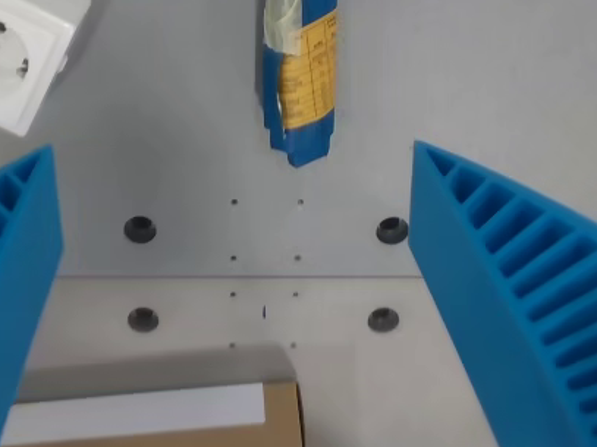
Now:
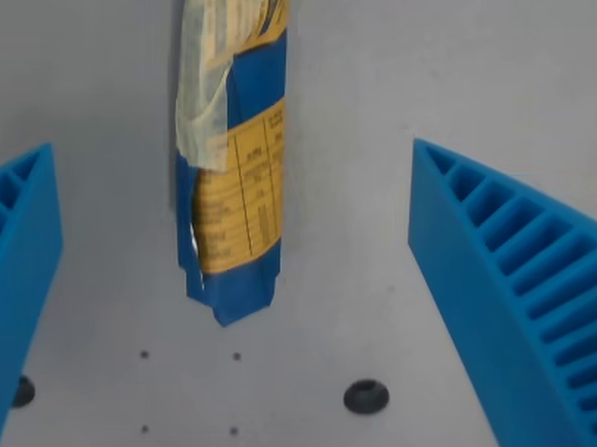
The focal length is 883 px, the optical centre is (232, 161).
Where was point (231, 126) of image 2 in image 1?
[303, 25]
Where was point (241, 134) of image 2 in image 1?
[310, 30]
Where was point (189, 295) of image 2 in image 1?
[272, 146]
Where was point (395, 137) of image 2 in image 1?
[412, 35]
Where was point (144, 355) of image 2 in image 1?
[234, 202]
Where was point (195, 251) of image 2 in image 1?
[280, 111]
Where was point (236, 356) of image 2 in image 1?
[300, 202]
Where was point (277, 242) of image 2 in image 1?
[332, 109]
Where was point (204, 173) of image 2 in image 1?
[286, 57]
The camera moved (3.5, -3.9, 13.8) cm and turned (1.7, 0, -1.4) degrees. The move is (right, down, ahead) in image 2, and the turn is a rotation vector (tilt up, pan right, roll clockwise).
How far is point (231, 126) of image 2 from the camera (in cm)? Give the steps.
Match in image 1: (303, 25)
Lens distortion: small
Corrected for the turn = (303, 25) rotated by (-1.7, 0, 1.4) degrees = (306, 53)
Parallax in x = 306 - 231 = 75 px
Pixels from centre = 306 - 232 = 74 px
Depth = (focal length × move right - pixels from centre × move ahead) / parallax = (883 × 3.5 - 74 × 13.8) / 75 = (3090.5 - 1021.2) / 75 = 2069.3 / 75 = 27.6 cm
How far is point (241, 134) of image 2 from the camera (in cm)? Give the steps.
Match in image 1: (310, 30)
Lens distortion: small
Corrected for the turn = (310, 30) rotated by (-1.7, 0, 1.4) degrees = (313, 59)
Parallax in y = 59 - 134 = -75 px
Pixels from centre = 59 - 161 = -102 px
Depth = (focal length × move down - pixels from centre × move ahead) / parallax = (883 × (-3.9) - (-102) × 13.8) / (-75) = (-3443.7 - (-1407.6)) / (-75) = -2036.1 / (-75) = 27.1 cm
